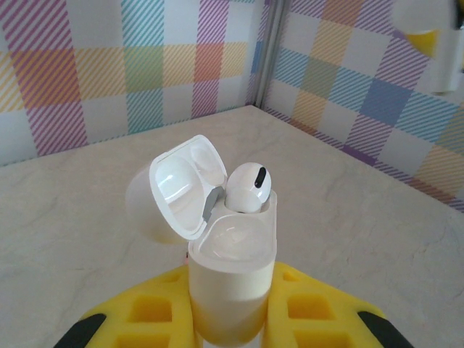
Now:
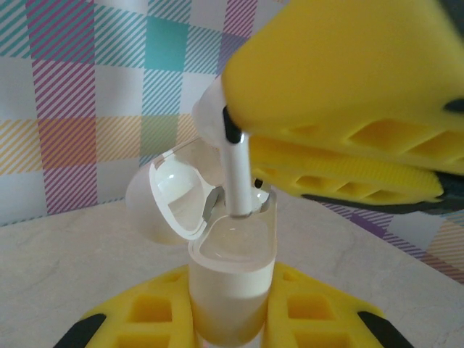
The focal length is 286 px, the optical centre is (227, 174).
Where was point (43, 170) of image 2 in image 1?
[25, 109]
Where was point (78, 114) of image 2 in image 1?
[54, 46]
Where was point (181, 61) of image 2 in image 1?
out of view
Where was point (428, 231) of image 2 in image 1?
[417, 157]
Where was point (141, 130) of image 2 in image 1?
[124, 63]
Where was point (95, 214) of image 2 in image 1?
[87, 154]
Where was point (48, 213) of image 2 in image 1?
[39, 154]
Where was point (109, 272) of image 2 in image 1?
[108, 206]
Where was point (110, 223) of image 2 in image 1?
[103, 161]
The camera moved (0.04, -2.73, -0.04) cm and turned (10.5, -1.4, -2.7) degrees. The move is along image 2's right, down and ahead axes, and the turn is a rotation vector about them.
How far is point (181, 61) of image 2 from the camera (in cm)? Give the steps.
Match in image 1: out of view, so can't triangulate
Depth by eye ~ 56.7 cm
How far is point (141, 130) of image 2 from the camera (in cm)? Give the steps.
Match in image 1: (124, 63)
Lens distortion: small
Without the rotation = (124, 63) rotated by (-10.5, 1.4, 2.7) degrees = (141, 116)
Disparity in y = 116 - 130 = -14 px
Pixels from centre = 116 - 174 = -58 px
Depth = (focal length * move down - pixels from centre * move ahead) / disparity = (286 * (-2.73) - (-58) * (-0.04)) / (-14) = (-780.78 - 2.32) / (-14) = -783.1 / (-14) = 55.9 cm
